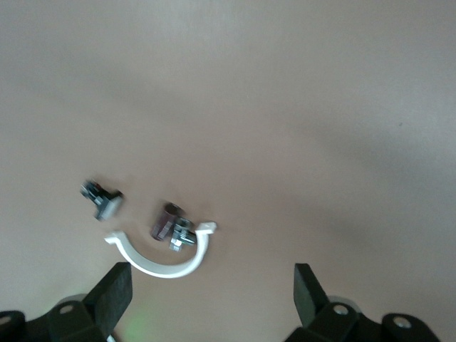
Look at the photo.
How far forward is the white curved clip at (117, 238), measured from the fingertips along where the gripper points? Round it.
31cm
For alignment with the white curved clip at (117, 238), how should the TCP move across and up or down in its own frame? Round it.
19cm left and 8cm down
